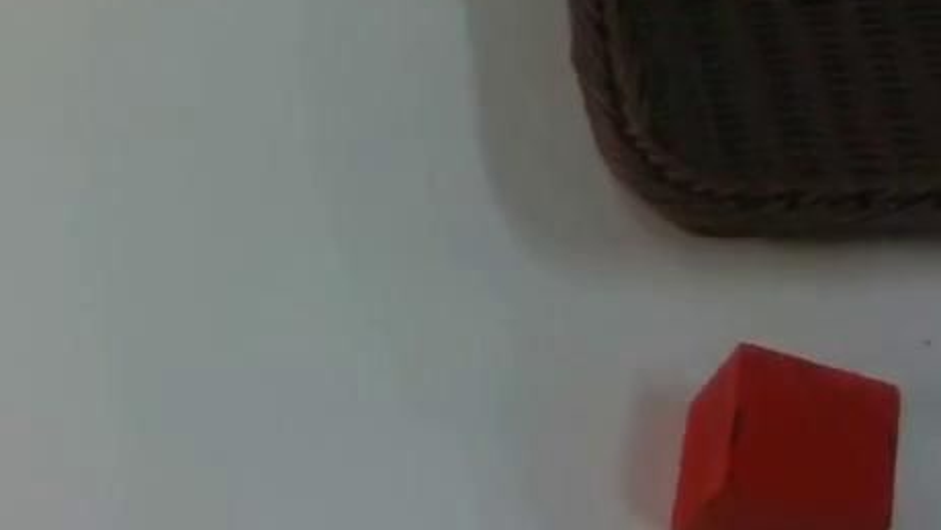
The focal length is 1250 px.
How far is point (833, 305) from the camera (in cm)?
45.1
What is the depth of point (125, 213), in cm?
45.0
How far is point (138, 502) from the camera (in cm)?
40.1
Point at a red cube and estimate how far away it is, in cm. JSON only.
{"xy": [784, 457], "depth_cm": 37.1}
